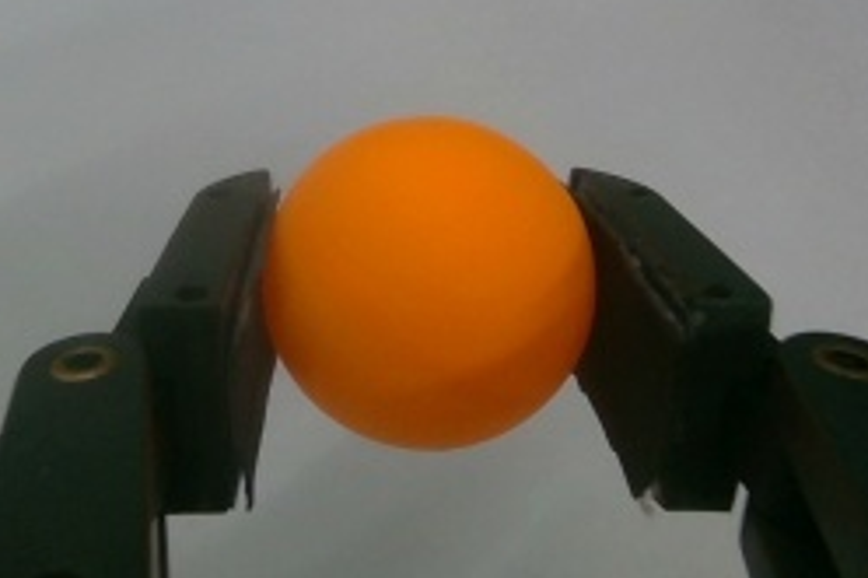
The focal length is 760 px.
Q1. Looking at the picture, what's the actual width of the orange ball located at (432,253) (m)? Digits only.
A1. 0.04

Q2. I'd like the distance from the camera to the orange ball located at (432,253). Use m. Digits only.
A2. 0.07

